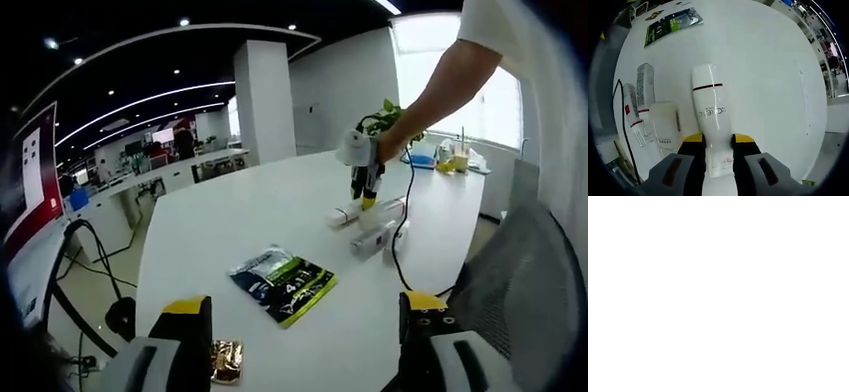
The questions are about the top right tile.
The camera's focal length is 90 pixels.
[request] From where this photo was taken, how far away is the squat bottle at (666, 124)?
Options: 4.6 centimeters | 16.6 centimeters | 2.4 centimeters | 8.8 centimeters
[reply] 8.8 centimeters
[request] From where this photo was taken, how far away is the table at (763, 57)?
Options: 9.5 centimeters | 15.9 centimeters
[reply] 15.9 centimeters
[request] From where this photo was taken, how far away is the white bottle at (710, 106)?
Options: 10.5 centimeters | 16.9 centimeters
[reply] 10.5 centimeters
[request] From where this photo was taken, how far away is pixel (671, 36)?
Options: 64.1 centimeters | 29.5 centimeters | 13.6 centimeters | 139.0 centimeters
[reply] 13.6 centimeters
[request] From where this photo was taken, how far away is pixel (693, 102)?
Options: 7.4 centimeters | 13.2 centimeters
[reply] 13.2 centimeters
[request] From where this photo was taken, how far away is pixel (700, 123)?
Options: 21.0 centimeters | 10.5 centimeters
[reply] 10.5 centimeters
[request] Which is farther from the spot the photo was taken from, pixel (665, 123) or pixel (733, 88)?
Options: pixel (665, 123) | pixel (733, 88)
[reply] pixel (733, 88)
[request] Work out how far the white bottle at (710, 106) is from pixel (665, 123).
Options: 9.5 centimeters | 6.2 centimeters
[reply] 6.2 centimeters
